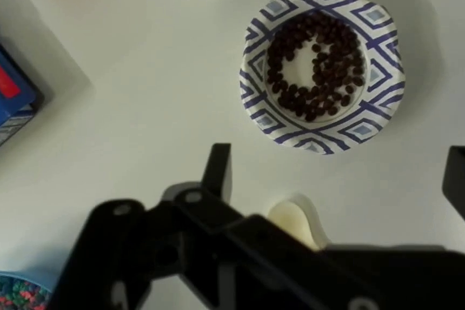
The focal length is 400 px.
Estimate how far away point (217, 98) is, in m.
0.39
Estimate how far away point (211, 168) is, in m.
0.13
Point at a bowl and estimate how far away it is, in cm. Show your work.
Position in the image: (327, 136)
Endpoints: (244, 53), (403, 89)
Size in the image = √((403 - 244)² + (89 - 53)²) = 163 px
True size ≈ 14.3 cm
Depth = focal length × true size / size in the image = 400 × 14.3 / 163 = 35.1 cm
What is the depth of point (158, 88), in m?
0.39
